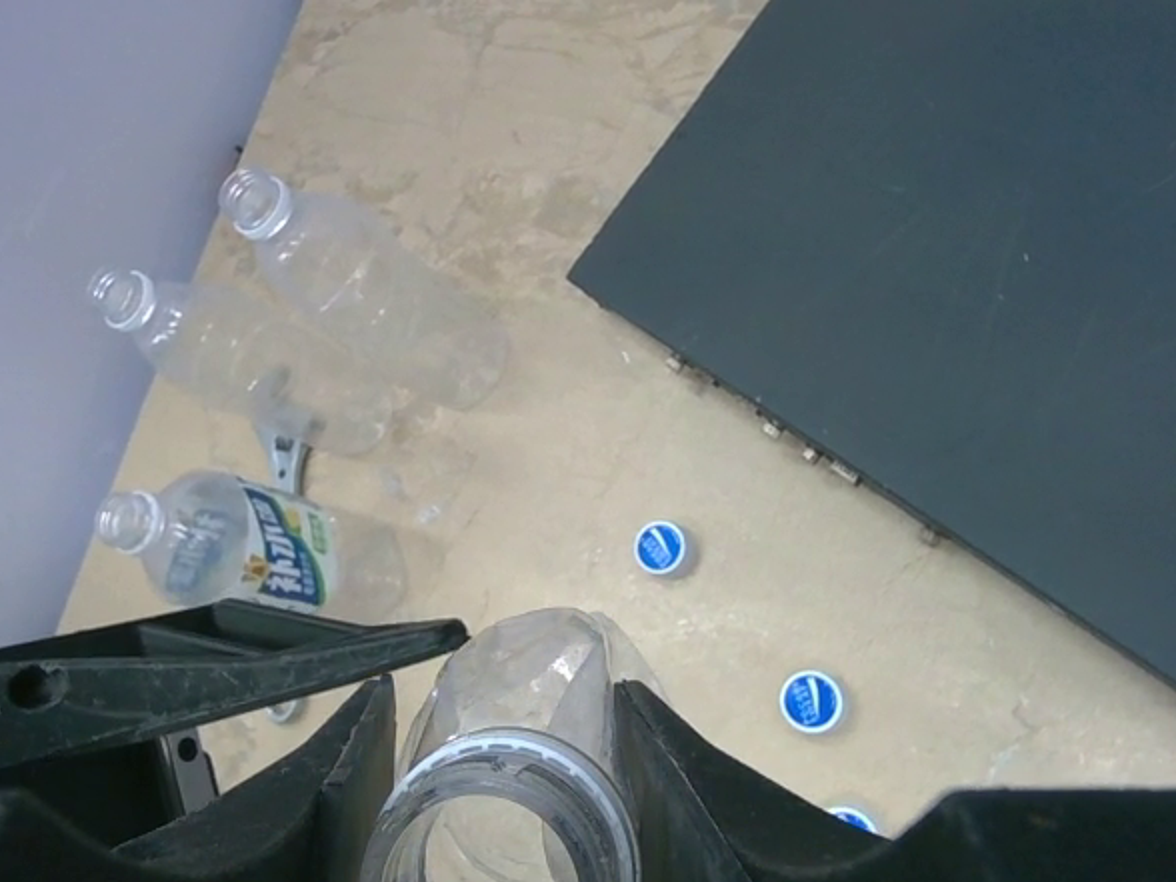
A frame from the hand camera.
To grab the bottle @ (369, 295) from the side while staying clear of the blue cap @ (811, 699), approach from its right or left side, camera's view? left
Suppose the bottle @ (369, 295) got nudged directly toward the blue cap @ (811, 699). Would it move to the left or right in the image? right
